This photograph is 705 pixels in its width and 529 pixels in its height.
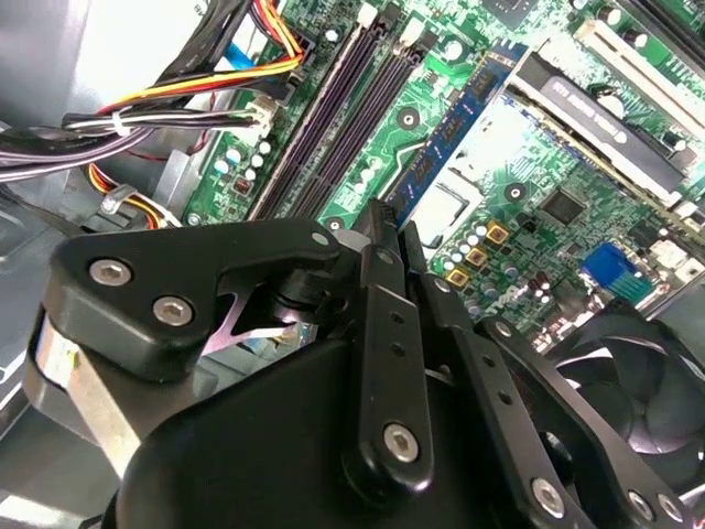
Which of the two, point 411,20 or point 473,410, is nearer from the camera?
point 473,410

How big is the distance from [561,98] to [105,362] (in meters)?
0.161

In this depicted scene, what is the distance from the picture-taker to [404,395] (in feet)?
0.245

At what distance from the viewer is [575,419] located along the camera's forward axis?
98mm

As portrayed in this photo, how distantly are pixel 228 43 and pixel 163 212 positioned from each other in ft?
0.374

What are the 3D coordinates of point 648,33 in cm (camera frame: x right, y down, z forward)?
(13.7, -10.5, 19.9)

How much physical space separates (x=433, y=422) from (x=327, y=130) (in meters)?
0.181

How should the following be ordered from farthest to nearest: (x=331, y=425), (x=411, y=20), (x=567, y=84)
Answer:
1. (x=411, y=20)
2. (x=567, y=84)
3. (x=331, y=425)

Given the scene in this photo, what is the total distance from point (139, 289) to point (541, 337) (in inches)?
11.19

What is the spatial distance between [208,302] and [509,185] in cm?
21.0

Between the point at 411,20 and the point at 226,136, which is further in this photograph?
the point at 226,136

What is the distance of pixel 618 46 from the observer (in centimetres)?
19.5

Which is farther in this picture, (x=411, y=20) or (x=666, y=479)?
(x=411, y=20)

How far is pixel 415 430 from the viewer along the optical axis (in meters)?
0.069

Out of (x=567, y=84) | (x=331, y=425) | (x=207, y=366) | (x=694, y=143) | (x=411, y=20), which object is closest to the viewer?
(x=331, y=425)

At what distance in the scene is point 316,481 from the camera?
0.061 meters

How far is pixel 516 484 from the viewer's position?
6.7 cm

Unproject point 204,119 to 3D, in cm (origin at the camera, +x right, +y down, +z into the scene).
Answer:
(-6.4, -6.2, 19.0)

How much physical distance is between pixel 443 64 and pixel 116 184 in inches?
7.28

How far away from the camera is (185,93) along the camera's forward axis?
17.9cm

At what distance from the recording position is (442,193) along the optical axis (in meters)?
0.246

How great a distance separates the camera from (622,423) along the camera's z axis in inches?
7.43

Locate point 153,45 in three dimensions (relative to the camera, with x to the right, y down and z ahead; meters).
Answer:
(-0.106, -0.115, 0.232)
